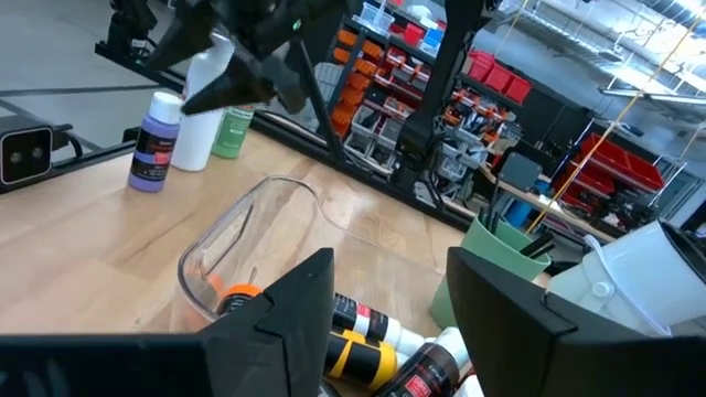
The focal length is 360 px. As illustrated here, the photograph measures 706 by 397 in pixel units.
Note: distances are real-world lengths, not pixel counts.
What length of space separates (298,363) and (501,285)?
4.5 centimetres

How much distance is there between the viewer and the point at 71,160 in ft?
1.168

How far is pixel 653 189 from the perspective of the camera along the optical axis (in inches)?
133.31

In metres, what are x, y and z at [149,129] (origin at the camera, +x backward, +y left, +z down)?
(-0.339, 0.196, -0.068)

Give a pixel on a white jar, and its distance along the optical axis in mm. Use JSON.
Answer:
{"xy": [194, 143], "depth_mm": 426}

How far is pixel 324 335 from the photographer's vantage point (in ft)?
0.299

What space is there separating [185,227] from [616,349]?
360 mm

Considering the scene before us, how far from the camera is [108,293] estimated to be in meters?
0.247

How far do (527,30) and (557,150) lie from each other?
128.1 centimetres

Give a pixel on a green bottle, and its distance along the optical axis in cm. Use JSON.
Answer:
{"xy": [233, 128], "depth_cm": 49.8}

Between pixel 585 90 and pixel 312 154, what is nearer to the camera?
pixel 312 154

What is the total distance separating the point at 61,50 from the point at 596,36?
4760 millimetres

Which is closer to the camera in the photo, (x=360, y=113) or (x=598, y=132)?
(x=360, y=113)

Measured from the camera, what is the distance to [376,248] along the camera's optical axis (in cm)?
48.4

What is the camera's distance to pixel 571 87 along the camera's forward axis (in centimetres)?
372.8

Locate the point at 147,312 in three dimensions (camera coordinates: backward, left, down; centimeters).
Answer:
(-24.7, 14.4, 7.7)

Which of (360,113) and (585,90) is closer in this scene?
(360,113)

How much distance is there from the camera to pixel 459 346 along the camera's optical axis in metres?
0.264

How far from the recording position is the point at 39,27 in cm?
294.6

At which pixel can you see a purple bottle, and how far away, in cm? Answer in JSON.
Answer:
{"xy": [152, 141], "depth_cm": 34.3}
